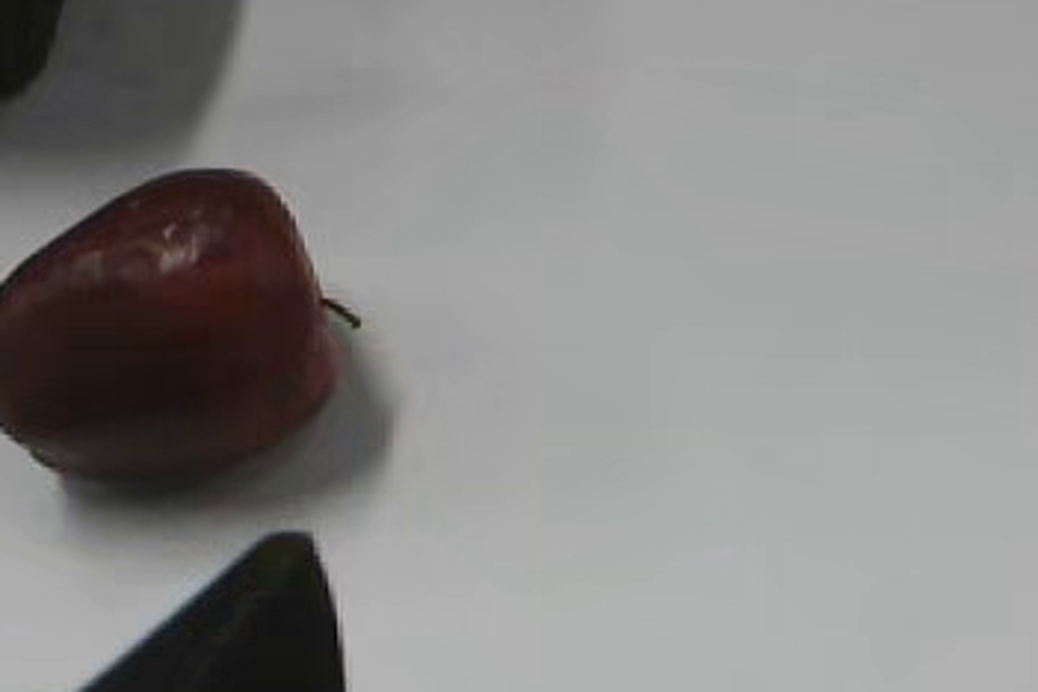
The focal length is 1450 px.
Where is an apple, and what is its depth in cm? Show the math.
Location: (155, 347)
Edge pixels: (10, 434), (305, 253)
Size in the image = √((305 - 10)² + (434 - 253)²) = 346 px
Actual size ≈ 7.3 cm
Distance = focal length · actual size / size in the image = 1450 · 7.3 / 346 = 30.6 cm
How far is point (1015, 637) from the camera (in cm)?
34.6
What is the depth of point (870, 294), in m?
0.409
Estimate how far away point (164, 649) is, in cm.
9.8
